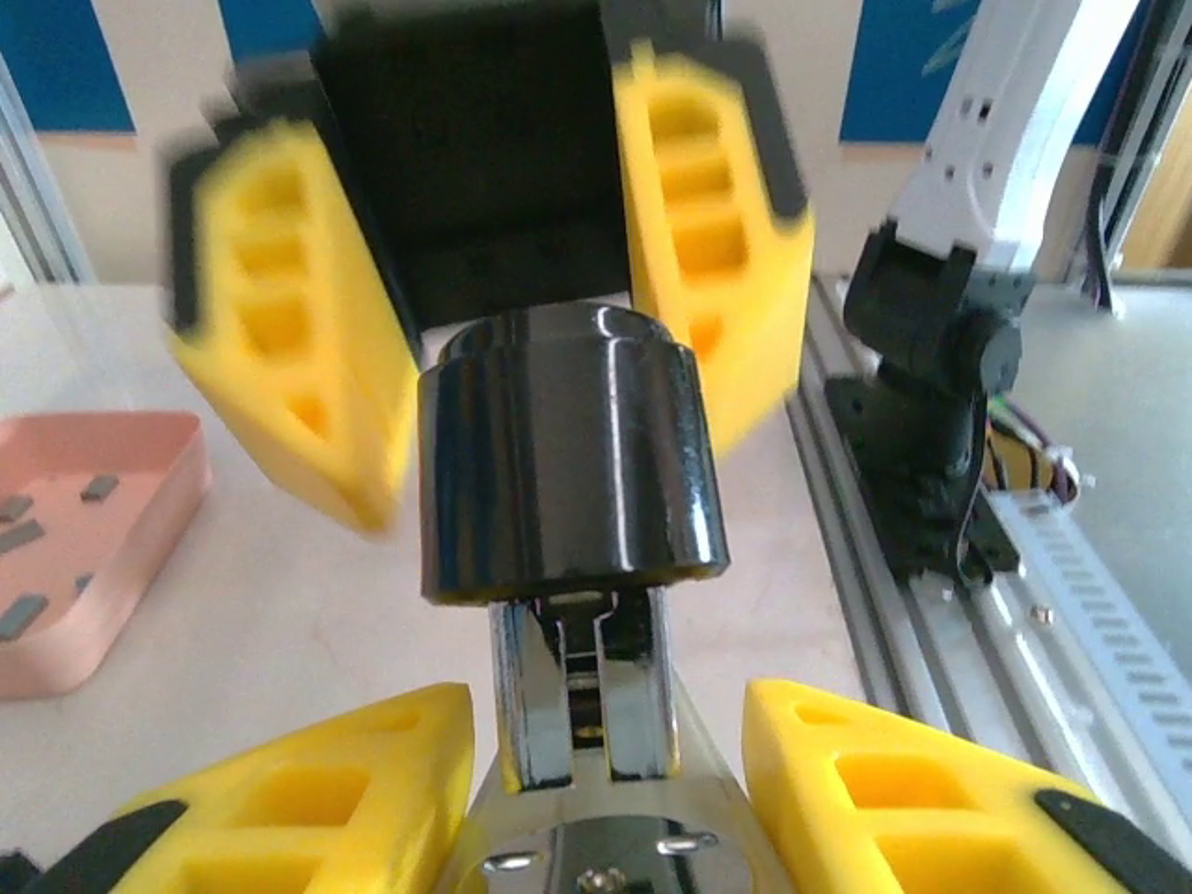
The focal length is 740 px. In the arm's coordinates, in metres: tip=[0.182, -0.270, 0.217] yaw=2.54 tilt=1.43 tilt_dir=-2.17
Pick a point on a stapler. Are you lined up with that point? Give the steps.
Stapler: pixel (568, 468)
Spot straight below the gripper: (609, 718)
Offset right in the picture ≈ -0.002 m
Offset up in the picture ≈ -0.012 m (measured parallel to the ground, though from here the point appears above the landing spot)
Picture right, in the arm's axes = (cos(yaw), sin(yaw)) = (cos(2.54), sin(2.54)) = (-0.824, 0.566)
Picture up, in the arm's axes = (-sin(yaw), cos(yaw)) = (-0.566, -0.824)
Move = offset right × picture right + offset up × picture up = -0.002 × (-0.824, 0.566) + (-0.012) × (-0.566, -0.824) = (0.008, 0.009) m
Target = tip + move = (0.182, -0.270) + (0.008, 0.009) = (0.190, -0.261) m
Distance to move = √(0.008² + 0.009²) = 0.012 m
Lined up (within 0.02 m)? 0.012 < 0.02, so yes
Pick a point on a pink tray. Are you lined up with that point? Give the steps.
Pink tray: pixel (140, 561)
Spot straight below the gripper: (609, 718)
Offset right in the picture ≈ -0.242 m
Offset up in the picture ≈ 0.216 m
Picture right, in the arm's axes = (cos(yaw), sin(yaw)) = (cos(2.54), sin(2.54)) = (-0.824, 0.566)
Picture up, in the arm's axes = (-sin(yaw), cos(yaw)) = (-0.566, -0.824)
Move = offset right × picture right + offset up × picture up = -0.242 × (-0.824, 0.566) + 0.216 × (-0.566, -0.824) = (0.077, -0.315) m
Target = tip + move = (0.182, -0.270) + (0.077, -0.315) = (0.259, -0.585) m
Distance to move = √(0.077² + (-0.315)²) = 0.324 m
Lined up (within 0.02 m)? 0.324 ≥ 0.02, so no
